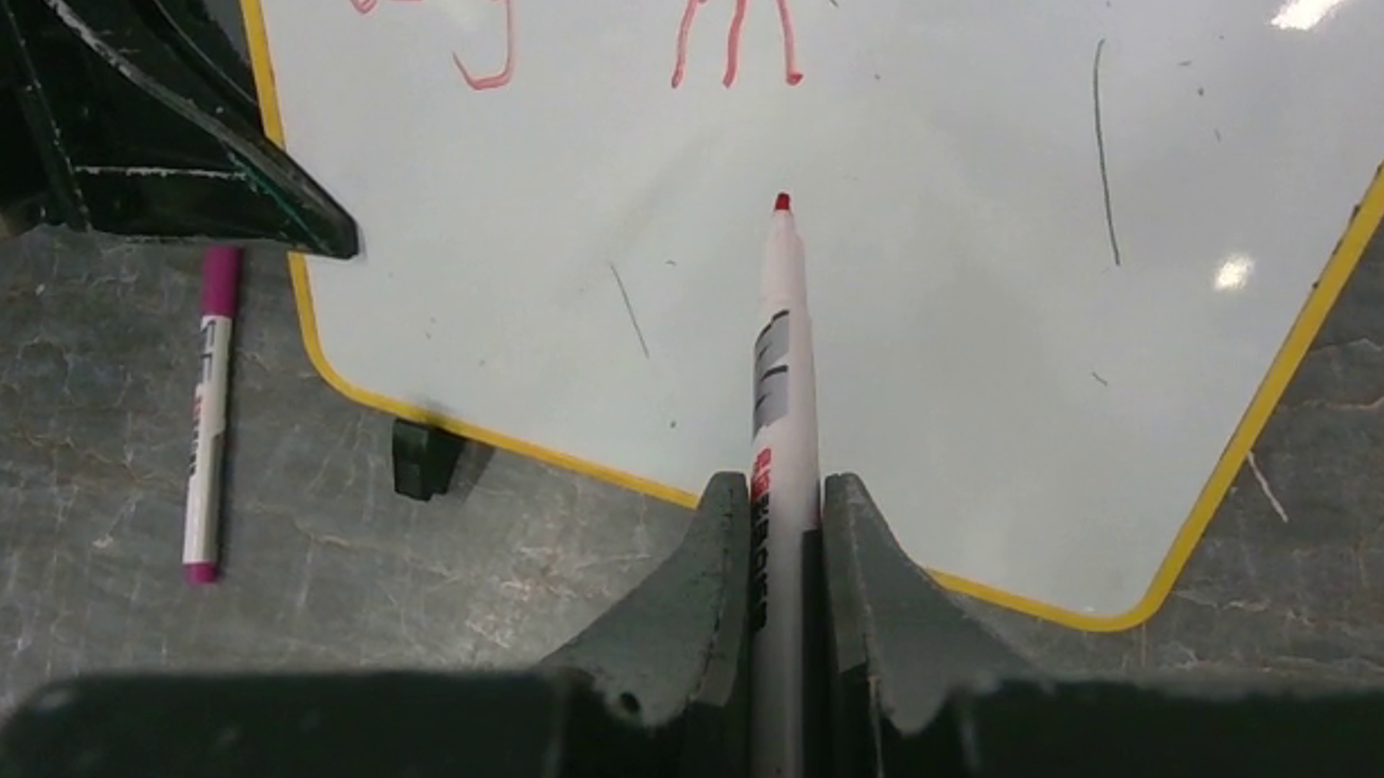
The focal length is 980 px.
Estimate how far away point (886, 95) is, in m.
0.24
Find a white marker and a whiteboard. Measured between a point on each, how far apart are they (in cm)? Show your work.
White marker: pixel (785, 470), depth ~ 14.0 cm
Whiteboard: pixel (607, 34), depth ~ 24.9 cm
Offset in the image plane ~ 11.3 cm
Depth offset = 24.9 - 14.0 = 10.9 cm
Total distance = sqrt(offset in the image plane**2 + depth offset**2) = sqrt(11.3**2 + 10.9**2) = 15.7 cm
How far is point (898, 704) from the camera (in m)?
0.07
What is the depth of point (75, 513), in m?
0.36
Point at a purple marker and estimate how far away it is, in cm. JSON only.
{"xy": [215, 357], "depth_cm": 36.3}
